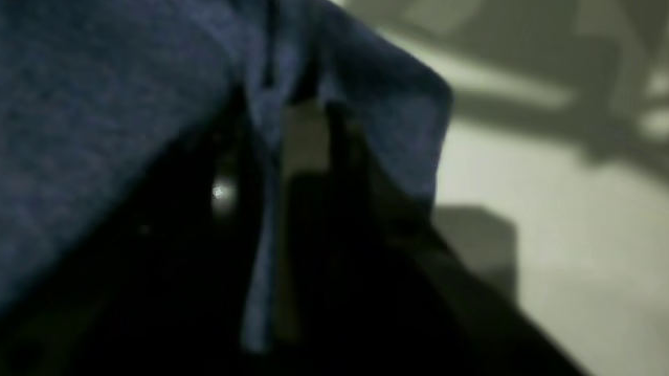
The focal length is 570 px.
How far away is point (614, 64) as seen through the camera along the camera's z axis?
125 mm

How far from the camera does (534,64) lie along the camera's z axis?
124mm

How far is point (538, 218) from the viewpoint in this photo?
12.6 centimetres

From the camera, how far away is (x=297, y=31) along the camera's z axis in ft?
0.342

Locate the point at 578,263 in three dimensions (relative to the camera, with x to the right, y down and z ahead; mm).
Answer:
(52, 16, 127)

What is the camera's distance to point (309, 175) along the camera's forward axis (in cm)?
9.5

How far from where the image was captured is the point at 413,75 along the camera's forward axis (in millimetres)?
114

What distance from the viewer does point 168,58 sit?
0.105m

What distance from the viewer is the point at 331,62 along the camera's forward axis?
0.109 meters

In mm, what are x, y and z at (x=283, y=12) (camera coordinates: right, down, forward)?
(-10, -33, 104)

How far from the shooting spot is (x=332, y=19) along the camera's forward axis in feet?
0.358
